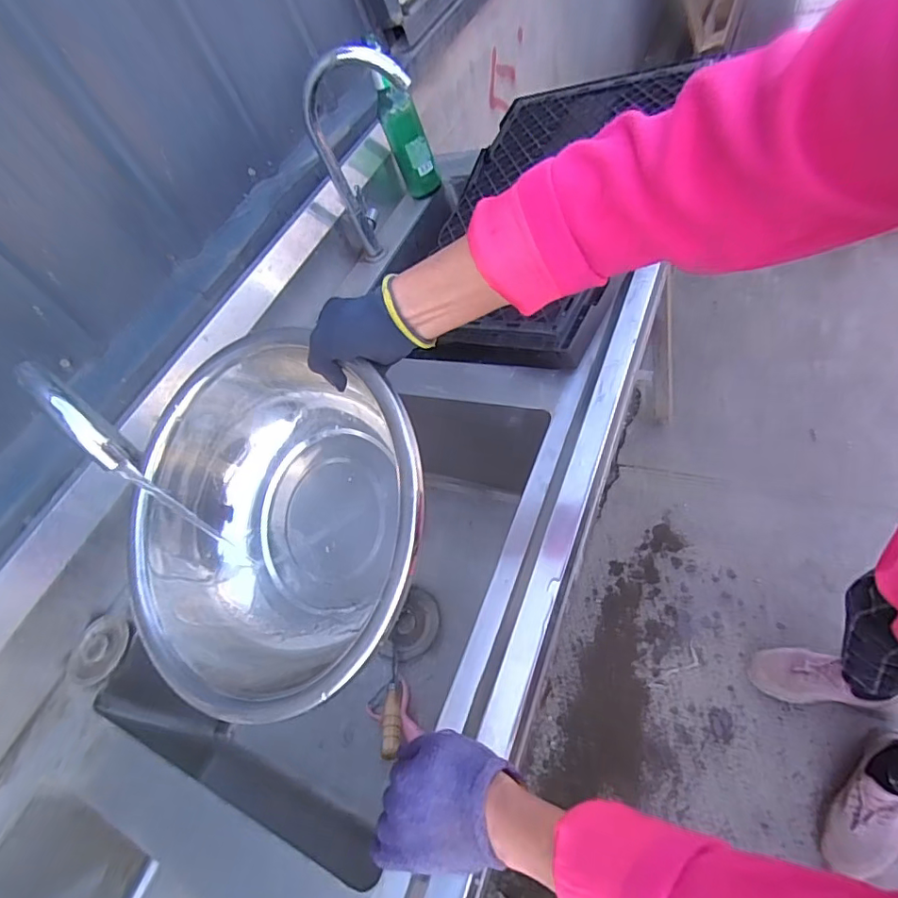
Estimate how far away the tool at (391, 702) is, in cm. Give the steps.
Edges: (392, 644), (392, 760)
Real size across the line of sight ≈ 16.0 cm
Apparent size = 760 - 644 = 116 px
Focal length ≈ 530 px
Depth = focal length × real size / apparent size = 530 × 16.0 / 116 = 73.1 cm
